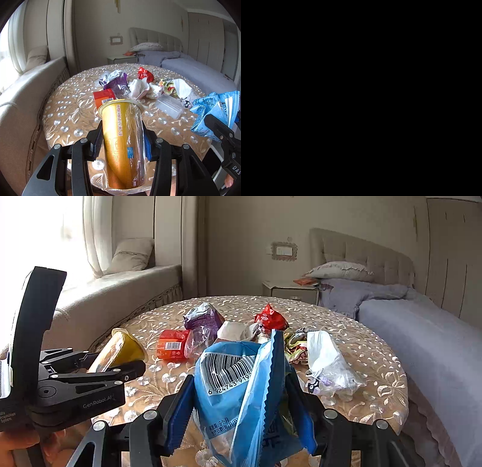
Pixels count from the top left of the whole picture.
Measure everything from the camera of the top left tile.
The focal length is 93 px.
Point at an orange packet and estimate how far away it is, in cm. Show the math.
Pixel: (104, 96)
Opposite edges: (94, 101), (114, 94)
Size in the image = √((114 − 94)² + (101 − 94)²) = 21 px
Real size ≈ 5.7 cm
Depth = focal length × real size / size in the image = 93 × 5.7 / 21 = 25.2 cm
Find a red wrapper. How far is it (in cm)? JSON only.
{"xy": [144, 74], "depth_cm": 34.3}
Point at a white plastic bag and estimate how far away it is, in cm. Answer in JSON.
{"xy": [182, 88], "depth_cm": 26.8}
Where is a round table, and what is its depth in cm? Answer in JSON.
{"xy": [67, 108], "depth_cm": 27.3}
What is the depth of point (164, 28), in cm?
170.6
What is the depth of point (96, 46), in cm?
149.7
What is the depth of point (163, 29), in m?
1.729
